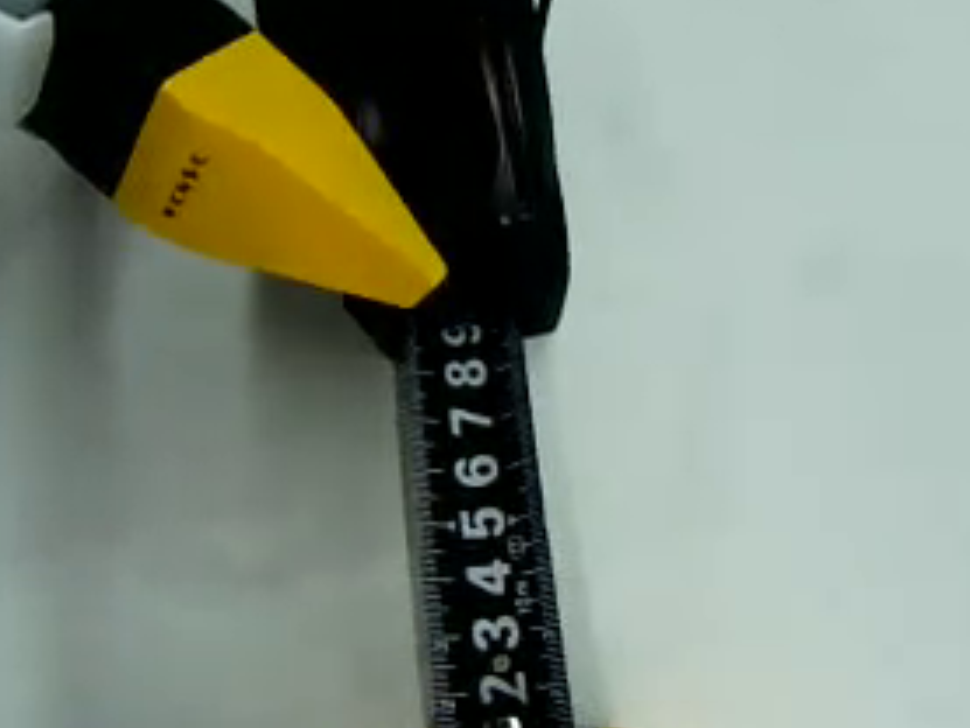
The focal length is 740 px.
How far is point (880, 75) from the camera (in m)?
0.181
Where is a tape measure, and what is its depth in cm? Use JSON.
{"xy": [492, 645], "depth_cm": 11.7}
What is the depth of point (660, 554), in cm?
13.6
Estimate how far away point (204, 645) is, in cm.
13.4
